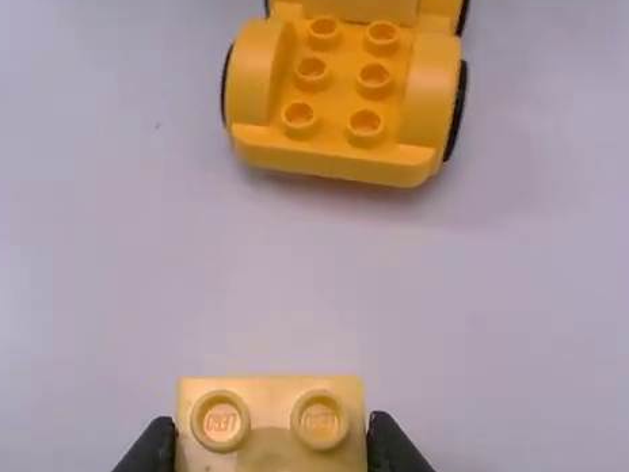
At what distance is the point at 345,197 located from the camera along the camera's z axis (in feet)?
0.482

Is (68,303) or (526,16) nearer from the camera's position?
(68,303)

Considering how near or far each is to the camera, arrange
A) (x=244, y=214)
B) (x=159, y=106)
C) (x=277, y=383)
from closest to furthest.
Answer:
1. (x=277, y=383)
2. (x=244, y=214)
3. (x=159, y=106)

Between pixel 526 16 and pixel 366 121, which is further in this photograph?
pixel 526 16

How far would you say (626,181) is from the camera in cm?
14.8

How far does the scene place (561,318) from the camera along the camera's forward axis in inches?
5.06

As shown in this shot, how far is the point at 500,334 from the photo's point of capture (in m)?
0.127

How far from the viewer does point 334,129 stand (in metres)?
0.133

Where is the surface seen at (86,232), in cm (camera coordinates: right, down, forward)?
(-6.3, -0.1, 14.3)

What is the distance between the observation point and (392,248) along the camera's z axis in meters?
0.139

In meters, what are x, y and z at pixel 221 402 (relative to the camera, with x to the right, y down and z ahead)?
(-0.015, 0.027, 0.086)

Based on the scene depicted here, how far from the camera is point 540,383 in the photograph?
121 mm

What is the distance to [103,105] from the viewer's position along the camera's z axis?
16.7cm

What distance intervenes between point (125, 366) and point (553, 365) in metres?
0.099

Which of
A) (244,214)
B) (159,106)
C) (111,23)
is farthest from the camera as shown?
(111,23)

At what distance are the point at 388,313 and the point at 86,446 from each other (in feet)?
0.251

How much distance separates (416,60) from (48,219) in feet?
0.352

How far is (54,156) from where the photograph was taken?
15.7 cm

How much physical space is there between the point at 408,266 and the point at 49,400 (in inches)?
3.66

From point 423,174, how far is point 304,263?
3.7 centimetres

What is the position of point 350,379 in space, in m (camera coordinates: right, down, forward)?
(0.006, 0.024, 0.091)

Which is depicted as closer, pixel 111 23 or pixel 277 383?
pixel 277 383

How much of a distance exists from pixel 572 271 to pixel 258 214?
0.080 meters
